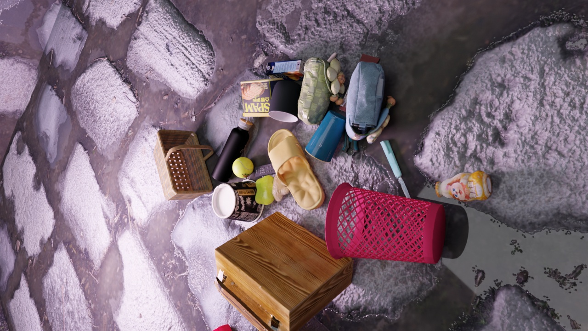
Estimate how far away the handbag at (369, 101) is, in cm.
103.5
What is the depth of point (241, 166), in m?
1.282
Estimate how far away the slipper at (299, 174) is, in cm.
117.7
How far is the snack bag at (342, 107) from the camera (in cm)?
110.9
